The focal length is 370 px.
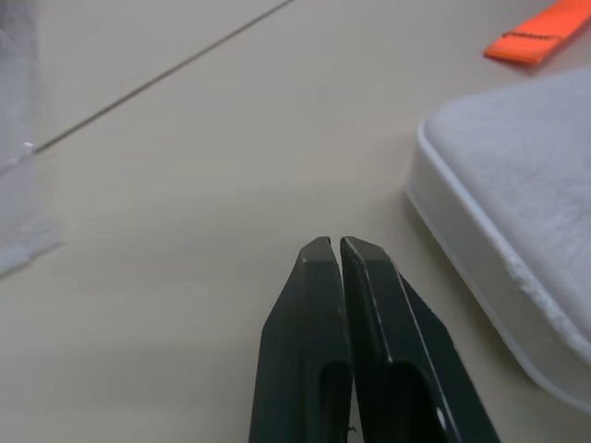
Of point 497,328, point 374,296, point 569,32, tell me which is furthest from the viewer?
point 569,32

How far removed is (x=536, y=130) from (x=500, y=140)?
0.039 ft

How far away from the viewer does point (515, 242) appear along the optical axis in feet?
0.27

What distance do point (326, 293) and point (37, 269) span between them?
12.8 cm

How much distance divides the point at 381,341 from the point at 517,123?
0.268 ft

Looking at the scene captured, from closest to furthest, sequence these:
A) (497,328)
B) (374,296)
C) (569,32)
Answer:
(374,296), (497,328), (569,32)

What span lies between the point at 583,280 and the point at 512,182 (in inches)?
1.11

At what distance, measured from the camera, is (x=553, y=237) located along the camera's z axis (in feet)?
0.26

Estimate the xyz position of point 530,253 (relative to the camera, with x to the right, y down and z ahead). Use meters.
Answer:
(0.052, 0.007, 0.080)

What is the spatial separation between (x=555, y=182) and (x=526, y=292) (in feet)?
0.10

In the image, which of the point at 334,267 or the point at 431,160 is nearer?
the point at 334,267

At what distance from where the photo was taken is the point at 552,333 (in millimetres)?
76

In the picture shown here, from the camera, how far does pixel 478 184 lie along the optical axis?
92 mm

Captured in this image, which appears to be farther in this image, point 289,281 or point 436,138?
point 436,138

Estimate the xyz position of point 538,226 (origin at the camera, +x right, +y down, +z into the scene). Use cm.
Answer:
(5.5, 0.1, 8.2)

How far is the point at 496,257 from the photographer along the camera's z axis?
0.09 meters

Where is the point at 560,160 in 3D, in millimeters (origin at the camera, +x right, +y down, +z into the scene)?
(69, -16, 93)

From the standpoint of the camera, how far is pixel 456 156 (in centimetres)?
9.9

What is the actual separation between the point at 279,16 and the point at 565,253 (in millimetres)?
213

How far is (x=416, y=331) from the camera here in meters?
0.06

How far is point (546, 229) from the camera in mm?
81

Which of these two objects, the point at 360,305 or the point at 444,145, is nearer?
the point at 360,305

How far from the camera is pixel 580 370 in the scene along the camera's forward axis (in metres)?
0.07
